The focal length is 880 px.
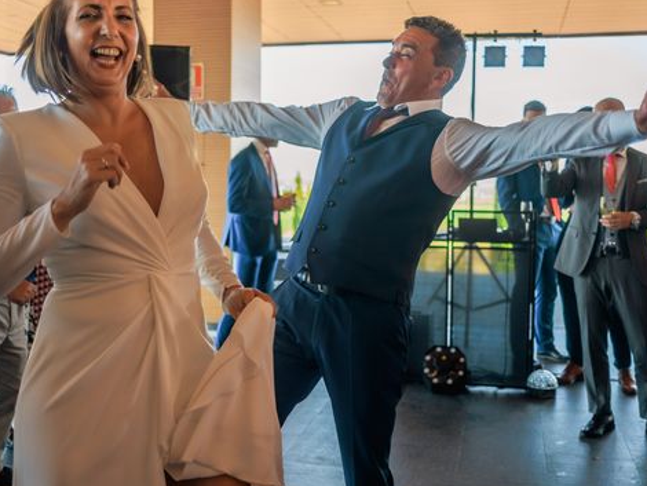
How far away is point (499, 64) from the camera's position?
20.1 feet

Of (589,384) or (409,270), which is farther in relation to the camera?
(589,384)

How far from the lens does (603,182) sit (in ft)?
15.8

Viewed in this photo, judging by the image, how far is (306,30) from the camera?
36.7ft

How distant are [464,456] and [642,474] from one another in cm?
81

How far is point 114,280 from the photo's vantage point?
1587 millimetres

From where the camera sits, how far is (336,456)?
4.36 metres

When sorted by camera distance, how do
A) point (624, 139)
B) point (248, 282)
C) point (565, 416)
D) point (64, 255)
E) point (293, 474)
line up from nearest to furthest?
point (64, 255) → point (624, 139) → point (293, 474) → point (565, 416) → point (248, 282)

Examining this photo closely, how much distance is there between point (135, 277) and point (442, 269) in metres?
4.41

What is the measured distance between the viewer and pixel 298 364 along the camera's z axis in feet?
8.42

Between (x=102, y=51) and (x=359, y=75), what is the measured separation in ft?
28.4

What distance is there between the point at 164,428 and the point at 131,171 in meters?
0.48

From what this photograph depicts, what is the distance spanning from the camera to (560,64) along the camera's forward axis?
8.91 metres

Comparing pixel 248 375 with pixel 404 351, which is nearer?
pixel 248 375

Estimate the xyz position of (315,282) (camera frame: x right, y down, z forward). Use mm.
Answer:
(-22, 113, 2503)

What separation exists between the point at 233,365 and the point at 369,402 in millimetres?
845

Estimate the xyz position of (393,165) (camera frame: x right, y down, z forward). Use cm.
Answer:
(19, -21, 245)

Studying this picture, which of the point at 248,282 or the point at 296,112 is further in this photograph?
the point at 248,282

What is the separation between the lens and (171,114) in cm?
181

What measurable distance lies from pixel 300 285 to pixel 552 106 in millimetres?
6486

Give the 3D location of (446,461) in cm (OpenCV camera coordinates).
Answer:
(59, 105, 429)

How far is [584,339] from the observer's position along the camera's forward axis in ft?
15.7

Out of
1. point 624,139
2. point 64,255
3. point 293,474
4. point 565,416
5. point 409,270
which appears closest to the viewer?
point 64,255
